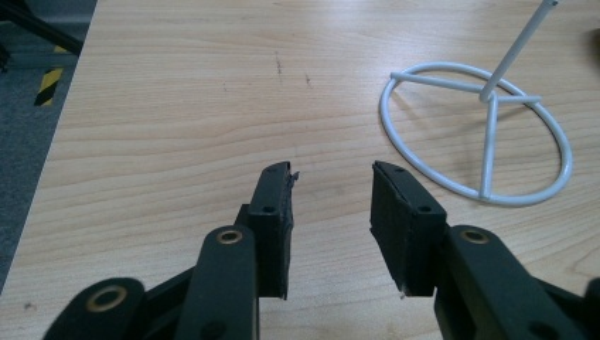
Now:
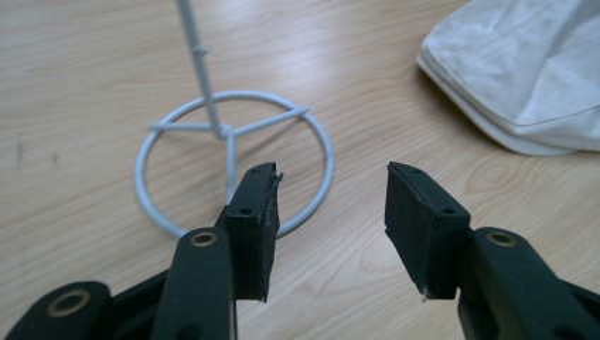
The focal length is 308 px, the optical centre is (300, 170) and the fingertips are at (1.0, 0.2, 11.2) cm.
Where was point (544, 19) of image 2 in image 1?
out of view
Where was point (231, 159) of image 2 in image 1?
[494, 120]
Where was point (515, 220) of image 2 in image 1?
out of view
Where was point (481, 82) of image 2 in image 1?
out of view
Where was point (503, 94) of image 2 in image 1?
out of view
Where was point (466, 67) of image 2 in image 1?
out of view
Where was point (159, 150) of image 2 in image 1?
[397, 97]
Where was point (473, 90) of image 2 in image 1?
out of view
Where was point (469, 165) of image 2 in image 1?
out of view
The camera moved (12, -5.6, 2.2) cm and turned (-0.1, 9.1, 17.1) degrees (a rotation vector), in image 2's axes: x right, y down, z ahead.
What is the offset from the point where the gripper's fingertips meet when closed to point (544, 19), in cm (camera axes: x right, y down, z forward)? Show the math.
Same point in image 1: out of view, so can't triangulate
Depth by eye ≈ 22.6 cm
Right of the camera ≈ 18.1 cm
Down from the camera ≈ -11.2 cm
Offset = (right, down, depth) − fingertips = (18.1, -11.2, 22.6) − (1.0, 0.2, 11.2) = (17.1, -11.4, 11.4) cm
Is that point where the fingertips would close? no
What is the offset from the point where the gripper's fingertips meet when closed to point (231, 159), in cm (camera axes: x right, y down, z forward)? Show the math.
Same point in image 1: (494, 120)
Lens distortion: small
Without the rotation = (494, 120) rotated by (0.1, -9.1, -17.1) degrees = (411, 79)
Parallax in x = 411 − 231 = 180 px
Pixels from centre = 411 − 300 = 111 px
Depth = (focal length × move right − pixels from centre × move ahead) / parallax = (308 × 12 − 111 × 2.2) / 180 = (3696 − 244.2) / 180 = 3451.8 / 180 = 19.2 cm
Right of the camera = (x − centre x) × depth / focal length = (231 − 300) × 19.2 / 308 = -4.3 cm
Down from the camera = (y − centre y) × depth / focal length = (159 − 170) × 19.2 / 308 = -0.7 cm
Offset = (right, down, depth) − fingertips = (-4.3, -0.7, 19.2) − (1.0, 0.2, 11.2) = (-5.3, -0.9, 8.0) cm
Is that point where the fingertips would close? no
